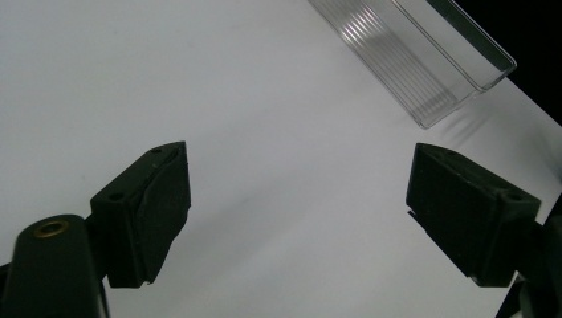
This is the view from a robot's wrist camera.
Checking the tray near (x=426, y=60) against point (x=236, y=191), the farther from the camera turns out to be the tray near (x=426, y=60).
The nearer to the camera, of point (x=203, y=62) and point (x=272, y=302), is point (x=272, y=302).
Between point (x=525, y=115) and point (x=434, y=68), the one closer to the camera is point (x=434, y=68).
The depth of point (x=196, y=261) is 193 millimeters.
In the real scene, the tray near (x=426, y=60) and point (x=525, y=115) are separated by 231 millimeters, point to point.
The camera's distance to point (x=198, y=261) comes out to 193 millimeters.
